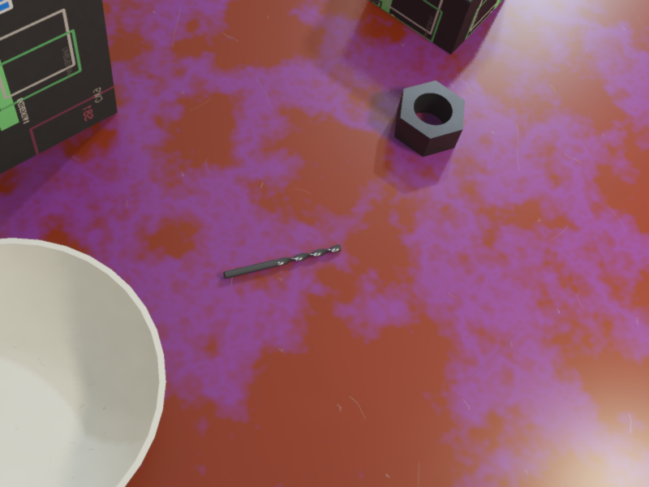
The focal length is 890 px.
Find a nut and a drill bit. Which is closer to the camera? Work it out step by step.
Nut: at (435, 105), depth ≈ 55.5 cm
Drill bit: at (277, 262), depth ≈ 49.6 cm
Depths: 49.6 < 55.5
Closer: drill bit
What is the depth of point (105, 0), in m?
0.573
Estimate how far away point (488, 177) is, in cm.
54.5
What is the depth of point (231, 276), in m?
0.489
